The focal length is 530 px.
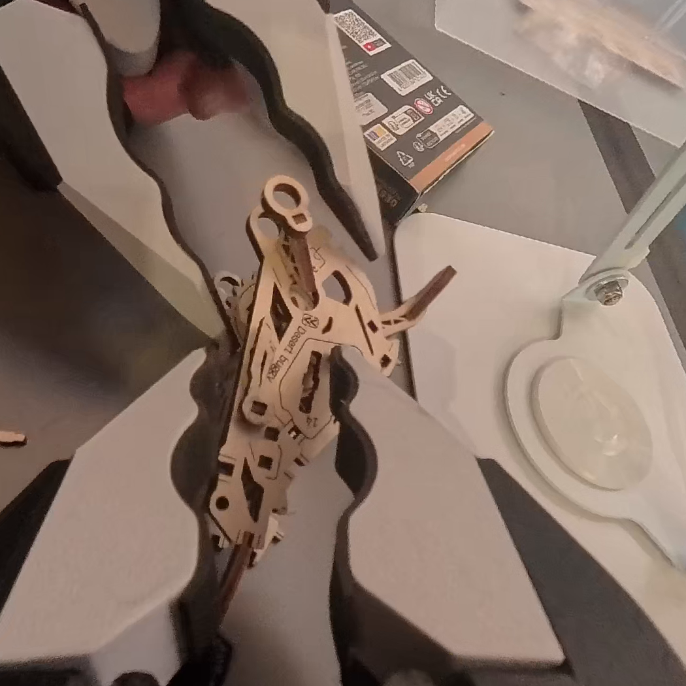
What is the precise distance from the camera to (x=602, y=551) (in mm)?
217

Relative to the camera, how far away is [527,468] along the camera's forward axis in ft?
0.737

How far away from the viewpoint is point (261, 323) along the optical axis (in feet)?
0.478

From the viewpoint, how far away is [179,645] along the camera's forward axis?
0.064 meters

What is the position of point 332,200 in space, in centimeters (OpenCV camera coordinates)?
(-0.5, -4.0, 16.1)

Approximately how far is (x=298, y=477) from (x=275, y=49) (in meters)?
0.129

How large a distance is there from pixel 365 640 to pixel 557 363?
210mm

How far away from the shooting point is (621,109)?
0.452 meters

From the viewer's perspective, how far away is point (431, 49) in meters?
0.395

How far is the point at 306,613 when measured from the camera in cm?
15.8

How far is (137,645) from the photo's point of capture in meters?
0.058

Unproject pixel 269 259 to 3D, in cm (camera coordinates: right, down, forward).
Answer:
(-2.3, -2.3, 15.4)

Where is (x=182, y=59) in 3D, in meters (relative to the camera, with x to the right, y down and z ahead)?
(-0.056, -0.093, 0.183)

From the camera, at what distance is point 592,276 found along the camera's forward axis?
0.279m
